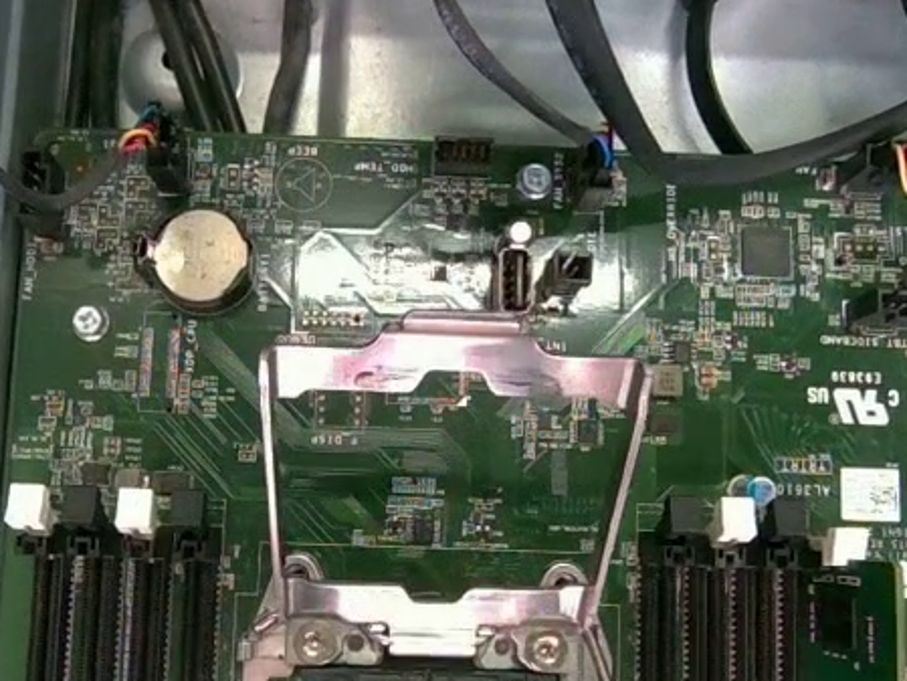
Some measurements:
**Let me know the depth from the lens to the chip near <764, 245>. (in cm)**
17.6

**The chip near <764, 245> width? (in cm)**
1.1

